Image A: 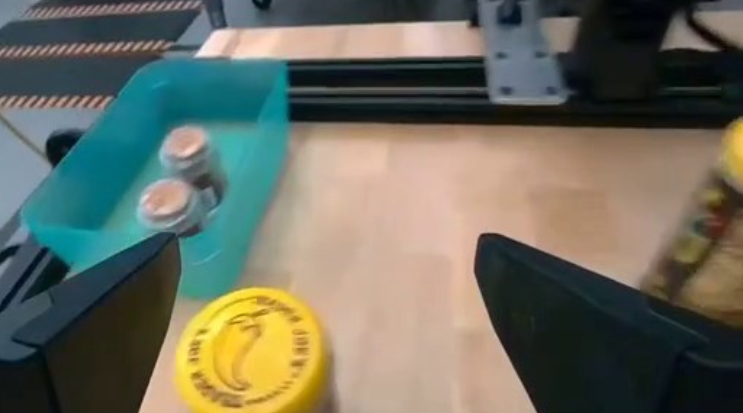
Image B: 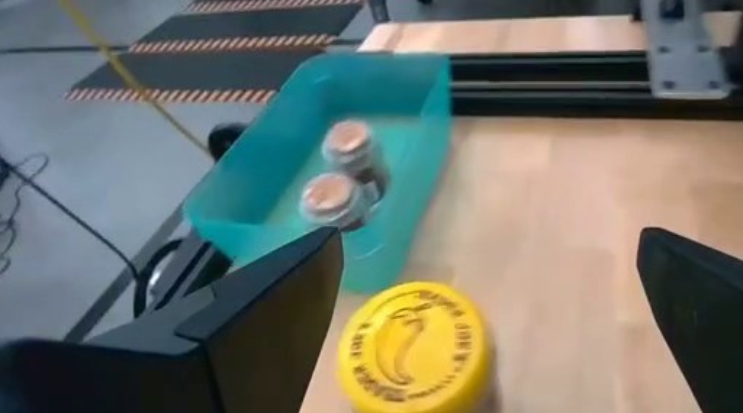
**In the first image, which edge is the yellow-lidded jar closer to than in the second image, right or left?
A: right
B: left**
B

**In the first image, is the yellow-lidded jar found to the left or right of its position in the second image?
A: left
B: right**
A

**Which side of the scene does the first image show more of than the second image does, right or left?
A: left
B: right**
B

